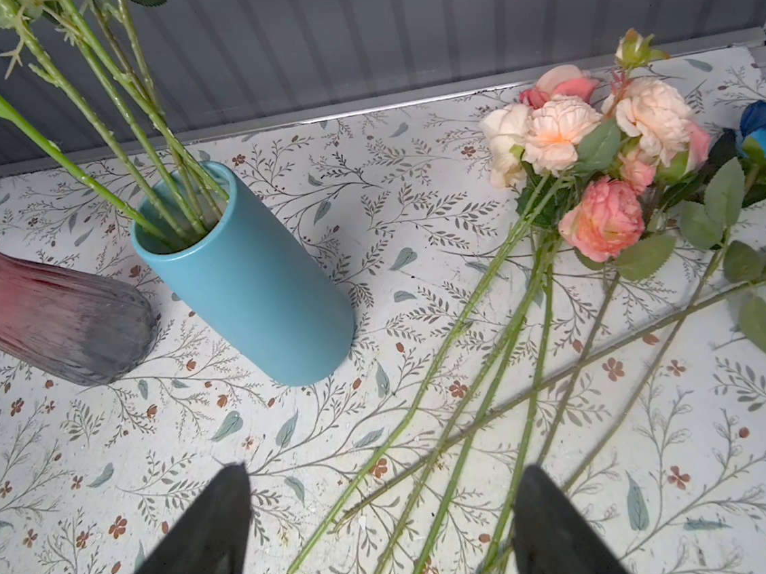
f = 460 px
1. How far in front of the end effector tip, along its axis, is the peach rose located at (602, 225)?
0.283 m
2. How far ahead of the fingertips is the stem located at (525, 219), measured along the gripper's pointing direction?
0.324 m
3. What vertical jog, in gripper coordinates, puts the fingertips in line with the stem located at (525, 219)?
down by 0.091 m
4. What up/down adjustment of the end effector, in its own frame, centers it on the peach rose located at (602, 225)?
down by 0.077 m
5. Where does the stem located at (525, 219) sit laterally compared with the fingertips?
right by 0.127 m
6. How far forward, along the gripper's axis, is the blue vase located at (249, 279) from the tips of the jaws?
0.187 m
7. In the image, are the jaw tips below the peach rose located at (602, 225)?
yes
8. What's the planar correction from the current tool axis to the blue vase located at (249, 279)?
left by 0.089 m and down by 0.068 m
